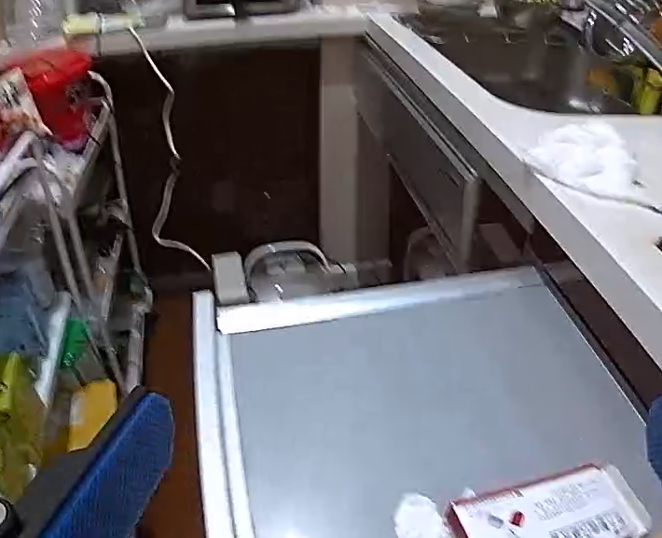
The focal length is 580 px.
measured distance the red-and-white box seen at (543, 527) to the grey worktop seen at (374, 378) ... 21.0 centimetres
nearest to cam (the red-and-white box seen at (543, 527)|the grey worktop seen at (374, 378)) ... The red-and-white box
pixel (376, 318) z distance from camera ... 57.5 centimetres
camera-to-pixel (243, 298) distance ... 134.1 centimetres
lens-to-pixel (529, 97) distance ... 124.0 centimetres
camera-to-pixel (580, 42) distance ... 115.1 centimetres
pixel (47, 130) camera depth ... 95.8 centimetres
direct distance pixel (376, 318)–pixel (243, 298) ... 80.6 centimetres
